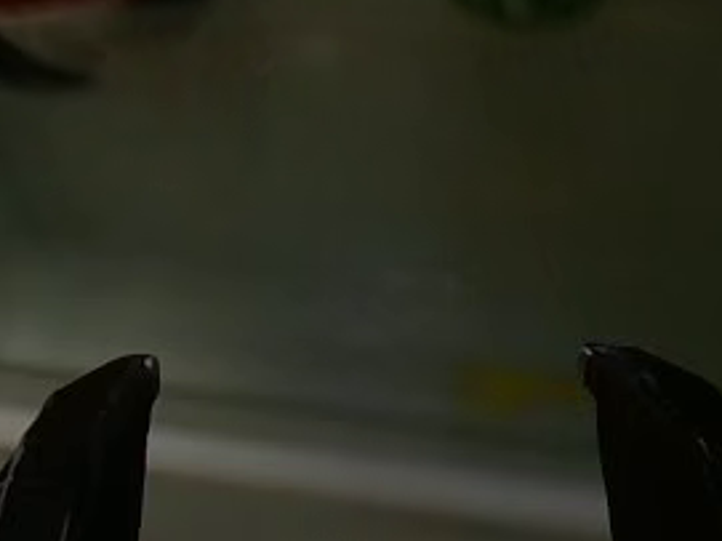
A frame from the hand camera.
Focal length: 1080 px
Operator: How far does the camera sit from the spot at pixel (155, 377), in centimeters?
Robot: The depth is 10.6 centimeters.
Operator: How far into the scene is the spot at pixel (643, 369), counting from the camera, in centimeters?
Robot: Roughly 10.3 centimeters.
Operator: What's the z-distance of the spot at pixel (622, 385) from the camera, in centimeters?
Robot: Looks like 10.3 centimeters.
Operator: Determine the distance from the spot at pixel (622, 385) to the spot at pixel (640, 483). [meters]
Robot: It comes to 0.009 meters.
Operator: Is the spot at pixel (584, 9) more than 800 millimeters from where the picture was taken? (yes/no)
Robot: no
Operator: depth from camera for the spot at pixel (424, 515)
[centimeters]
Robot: Roughly 28.2 centimeters.
